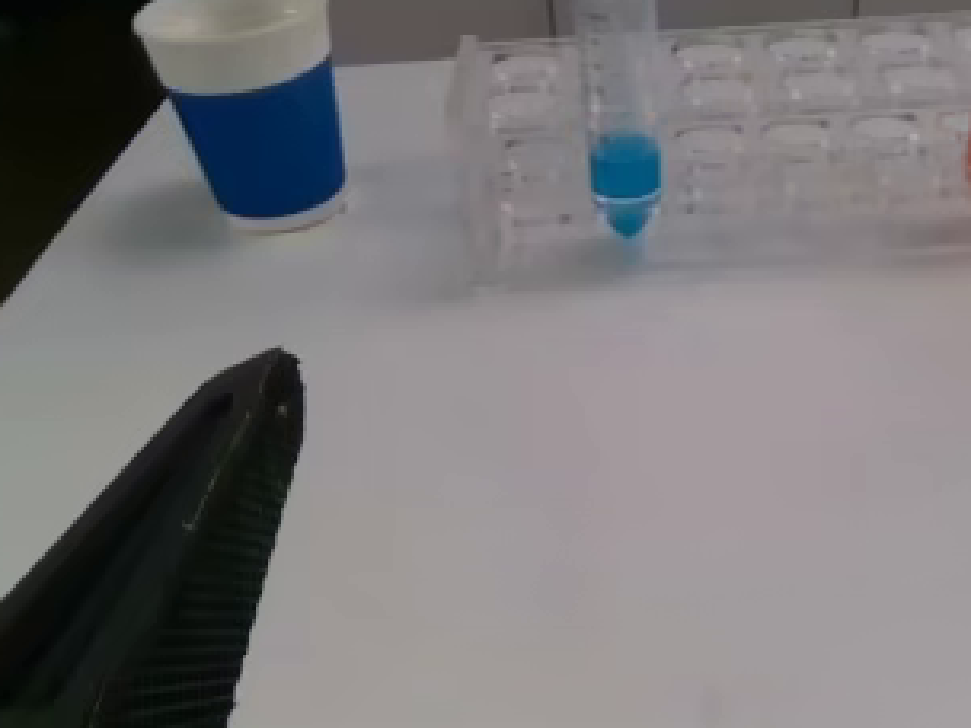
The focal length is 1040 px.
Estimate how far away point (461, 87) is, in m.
0.397
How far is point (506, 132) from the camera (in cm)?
38.9
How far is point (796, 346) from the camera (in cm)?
37.6
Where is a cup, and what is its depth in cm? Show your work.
Location: (266, 59)
Endpoints: (178, 111), (334, 96)
Apparent span = √((334 − 178)² + (111 − 96)²) = 157 px
Actual span ≈ 6.3 cm
Depth = focal length × actual span / apparent span = 1040 × 6.3 / 157 = 41.7 cm
